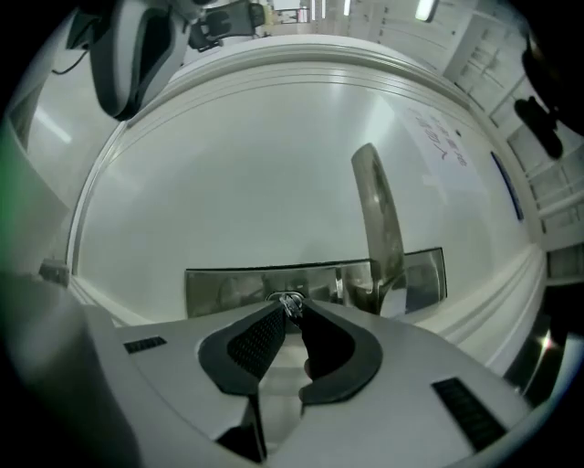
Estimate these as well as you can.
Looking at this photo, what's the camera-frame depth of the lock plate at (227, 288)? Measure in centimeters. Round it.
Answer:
Approx. 13 centimeters
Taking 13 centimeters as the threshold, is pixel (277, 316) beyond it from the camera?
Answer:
No
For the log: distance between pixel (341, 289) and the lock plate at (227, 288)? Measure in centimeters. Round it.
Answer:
Approx. 12 centimeters
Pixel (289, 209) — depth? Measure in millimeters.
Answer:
Approx. 159 millimeters
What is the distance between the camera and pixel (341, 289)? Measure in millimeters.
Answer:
Approx. 123 millimeters
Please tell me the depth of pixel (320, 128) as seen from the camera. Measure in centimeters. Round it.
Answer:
Approx. 19 centimeters
